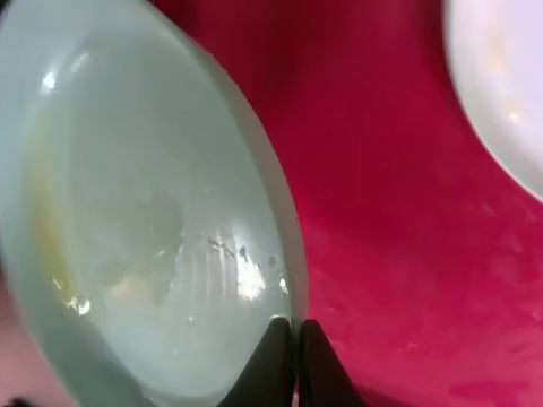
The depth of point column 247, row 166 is 3.9 inches.
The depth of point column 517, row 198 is 6.4 inches.
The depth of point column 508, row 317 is 6.9 inches.
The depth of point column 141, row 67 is 4.0 inches.
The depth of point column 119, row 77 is 4.1 inches.
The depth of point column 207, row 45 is 9.3 inches.
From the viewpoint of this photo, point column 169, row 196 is 4.3 inches away.
